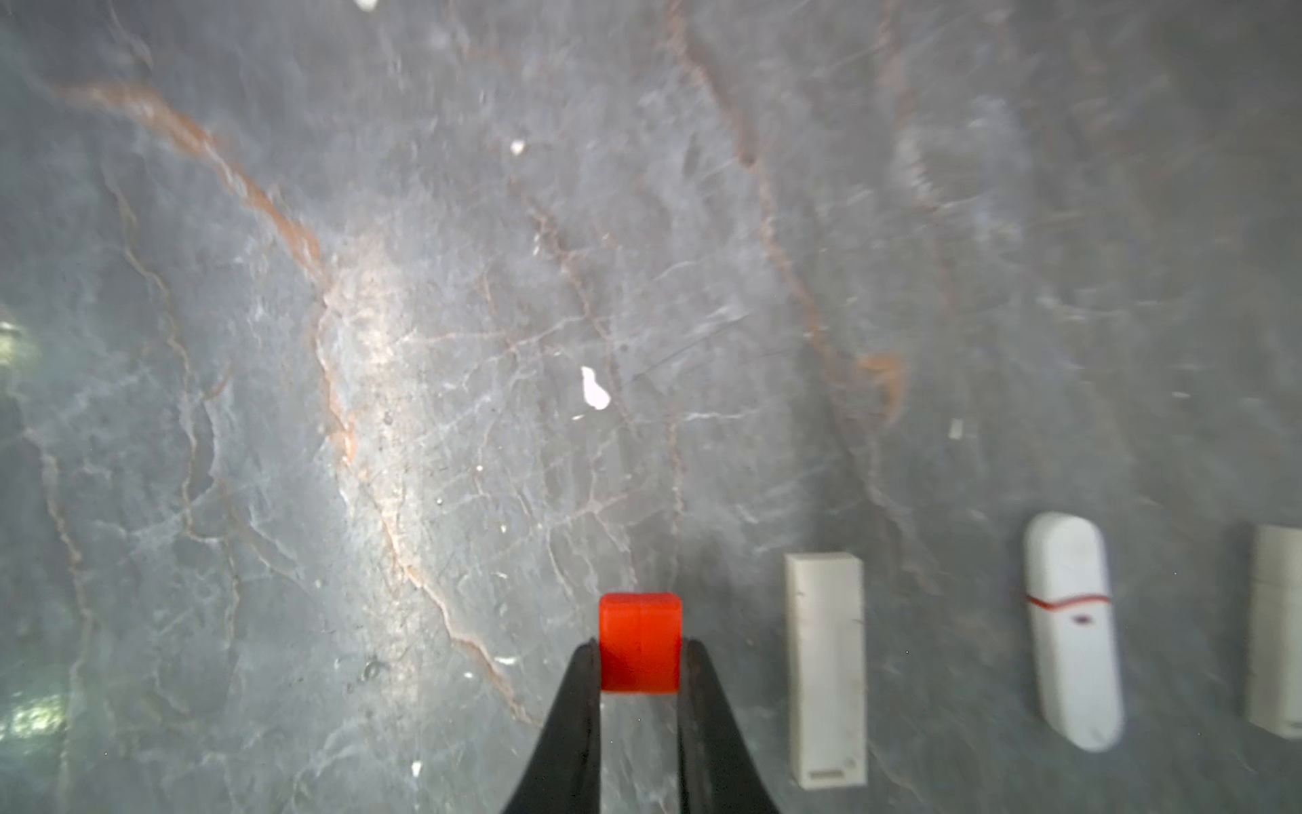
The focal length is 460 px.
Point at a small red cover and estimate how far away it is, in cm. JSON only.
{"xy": [639, 617], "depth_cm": 9.1}
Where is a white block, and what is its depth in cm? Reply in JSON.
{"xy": [824, 578], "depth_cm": 12.1}
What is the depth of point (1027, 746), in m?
0.132
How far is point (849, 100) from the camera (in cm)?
13.1
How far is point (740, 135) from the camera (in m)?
0.129
